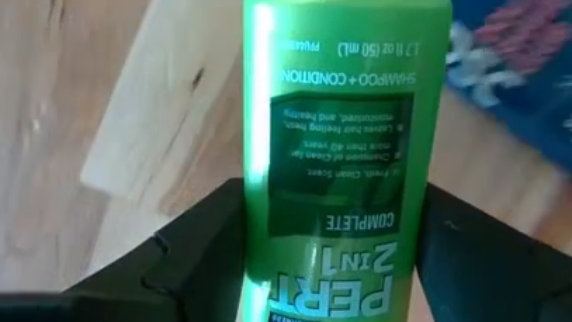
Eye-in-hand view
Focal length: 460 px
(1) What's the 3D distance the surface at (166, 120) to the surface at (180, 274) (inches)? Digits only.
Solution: 2.7
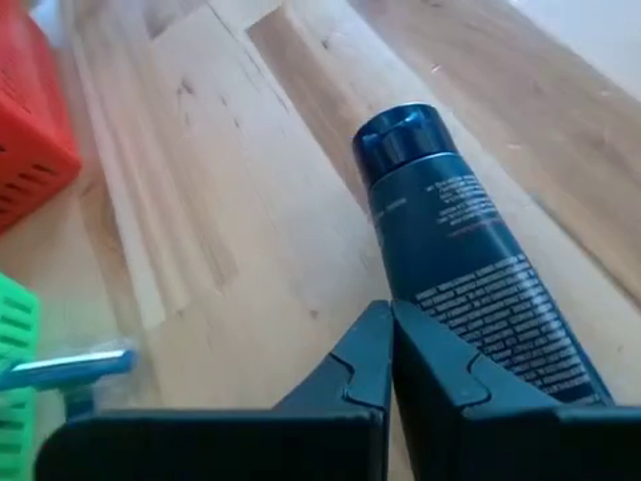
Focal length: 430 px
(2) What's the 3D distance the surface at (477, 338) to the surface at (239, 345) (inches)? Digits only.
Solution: 3.0
